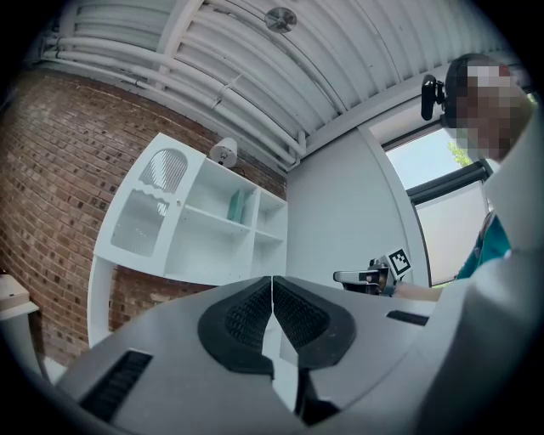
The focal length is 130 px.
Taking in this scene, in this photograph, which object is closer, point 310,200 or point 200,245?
point 200,245

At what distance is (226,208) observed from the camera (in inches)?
36.74

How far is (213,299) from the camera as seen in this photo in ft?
0.21

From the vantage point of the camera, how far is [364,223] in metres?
0.82

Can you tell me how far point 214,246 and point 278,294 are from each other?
2.620ft

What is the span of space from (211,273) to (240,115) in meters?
1.32

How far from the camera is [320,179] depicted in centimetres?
127.3

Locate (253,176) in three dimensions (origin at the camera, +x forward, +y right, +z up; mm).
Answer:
(1309, -181, 425)

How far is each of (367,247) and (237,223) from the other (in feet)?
2.88

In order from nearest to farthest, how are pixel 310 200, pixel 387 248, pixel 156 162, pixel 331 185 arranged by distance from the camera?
pixel 156 162 → pixel 387 248 → pixel 331 185 → pixel 310 200

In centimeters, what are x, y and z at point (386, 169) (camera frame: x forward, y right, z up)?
(77.1, 90.4, 37.0)

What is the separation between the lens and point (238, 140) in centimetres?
122.7

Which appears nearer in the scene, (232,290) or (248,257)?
(232,290)

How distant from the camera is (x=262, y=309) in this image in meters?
0.08

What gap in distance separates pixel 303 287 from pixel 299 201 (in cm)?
136.4

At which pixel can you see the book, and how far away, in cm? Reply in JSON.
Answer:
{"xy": [239, 205], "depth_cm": 76.7}

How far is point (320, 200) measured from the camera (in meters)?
1.19

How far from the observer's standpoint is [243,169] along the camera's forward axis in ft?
4.06
